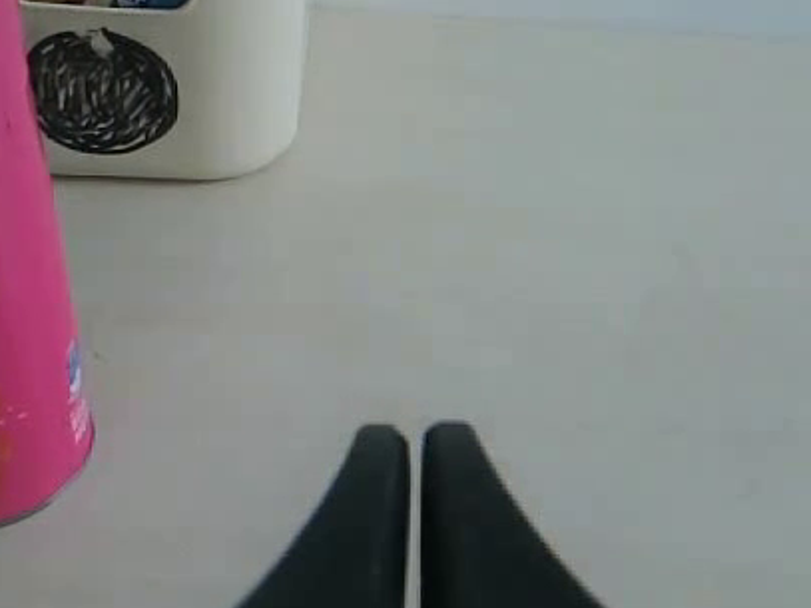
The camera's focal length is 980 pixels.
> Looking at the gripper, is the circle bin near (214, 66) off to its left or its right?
left
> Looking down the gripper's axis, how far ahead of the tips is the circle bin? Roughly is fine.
~33 cm
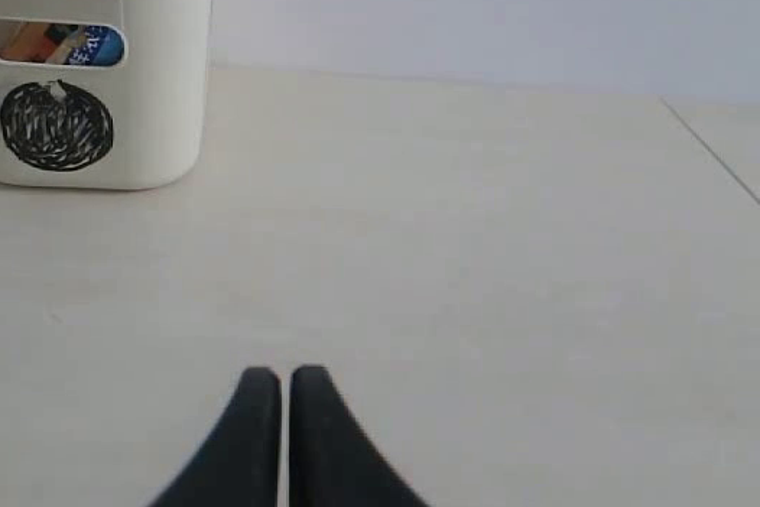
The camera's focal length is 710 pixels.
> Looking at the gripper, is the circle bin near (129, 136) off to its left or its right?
left
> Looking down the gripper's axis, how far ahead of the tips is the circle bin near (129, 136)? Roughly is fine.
~34 cm
